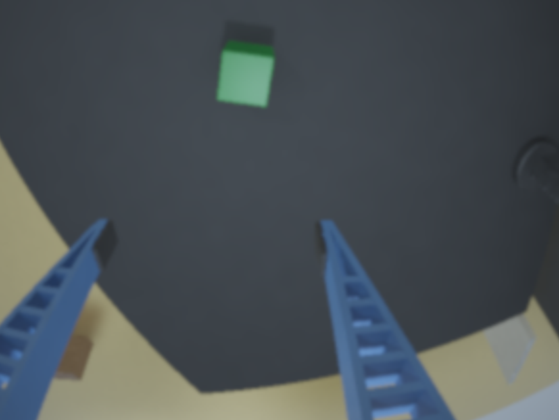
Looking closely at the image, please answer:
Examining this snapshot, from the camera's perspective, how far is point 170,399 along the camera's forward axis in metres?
2.362

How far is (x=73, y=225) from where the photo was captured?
504 millimetres

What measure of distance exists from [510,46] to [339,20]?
0.240 m

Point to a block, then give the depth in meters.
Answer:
(246, 73), 0.321 meters

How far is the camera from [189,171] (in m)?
0.455

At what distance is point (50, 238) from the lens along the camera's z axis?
140.2 centimetres

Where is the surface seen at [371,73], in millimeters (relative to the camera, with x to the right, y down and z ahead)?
(110, -158, 387)

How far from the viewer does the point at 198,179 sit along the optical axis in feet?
1.516

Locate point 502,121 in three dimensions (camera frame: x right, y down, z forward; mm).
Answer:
(319, -116, 428)

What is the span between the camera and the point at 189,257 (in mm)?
546

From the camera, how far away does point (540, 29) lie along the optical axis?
347 millimetres

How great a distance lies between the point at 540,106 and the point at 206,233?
0.538 metres

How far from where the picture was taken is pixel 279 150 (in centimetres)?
44.2
